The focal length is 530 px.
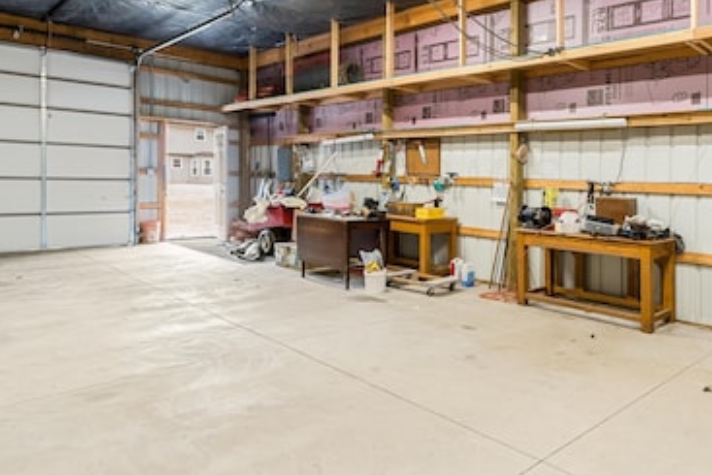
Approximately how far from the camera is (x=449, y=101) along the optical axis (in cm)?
617

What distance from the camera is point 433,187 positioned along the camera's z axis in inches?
250

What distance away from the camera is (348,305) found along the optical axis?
5.11 meters

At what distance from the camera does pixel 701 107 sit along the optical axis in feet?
12.9

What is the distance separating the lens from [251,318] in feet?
15.5

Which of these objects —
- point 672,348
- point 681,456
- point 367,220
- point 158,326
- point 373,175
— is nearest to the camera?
point 681,456

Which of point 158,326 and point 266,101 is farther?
point 266,101

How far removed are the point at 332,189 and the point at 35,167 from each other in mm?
4383

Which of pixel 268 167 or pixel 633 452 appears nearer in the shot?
pixel 633 452

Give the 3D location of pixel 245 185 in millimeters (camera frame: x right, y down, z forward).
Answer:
(-1963, -1024, 10187)

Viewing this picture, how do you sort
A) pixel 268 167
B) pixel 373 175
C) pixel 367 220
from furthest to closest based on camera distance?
pixel 268 167, pixel 373 175, pixel 367 220

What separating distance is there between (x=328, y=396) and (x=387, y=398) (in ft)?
1.05

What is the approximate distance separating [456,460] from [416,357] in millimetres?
1290

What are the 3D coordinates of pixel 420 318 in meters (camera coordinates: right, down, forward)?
(0.57, 0.67, 4.58)

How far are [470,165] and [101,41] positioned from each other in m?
6.39

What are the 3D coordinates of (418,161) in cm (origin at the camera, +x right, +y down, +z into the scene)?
(81, -97, 657)

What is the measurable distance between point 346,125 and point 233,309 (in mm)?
3740

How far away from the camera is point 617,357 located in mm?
3474

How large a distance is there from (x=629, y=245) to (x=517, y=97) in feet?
6.72

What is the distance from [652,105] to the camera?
4256mm

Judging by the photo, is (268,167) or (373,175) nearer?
(373,175)

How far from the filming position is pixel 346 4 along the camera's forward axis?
20.9ft

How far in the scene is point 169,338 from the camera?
14.1 feet
